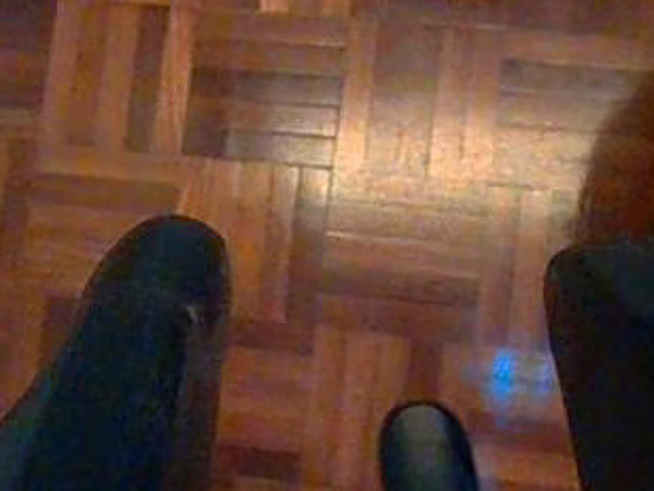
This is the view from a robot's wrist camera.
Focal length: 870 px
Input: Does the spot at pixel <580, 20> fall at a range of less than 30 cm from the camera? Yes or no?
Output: No.
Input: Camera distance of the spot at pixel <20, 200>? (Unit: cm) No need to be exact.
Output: It's 70 cm away.
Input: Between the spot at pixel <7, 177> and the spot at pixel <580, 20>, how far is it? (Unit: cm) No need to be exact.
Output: They're about 48 cm apart.
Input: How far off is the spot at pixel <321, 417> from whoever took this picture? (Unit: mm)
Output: Looks like 669 mm.
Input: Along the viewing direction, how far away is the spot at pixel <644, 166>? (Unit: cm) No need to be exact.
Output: That's 65 cm.
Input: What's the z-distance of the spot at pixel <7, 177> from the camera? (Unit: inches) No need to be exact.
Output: Maybe 27 in.
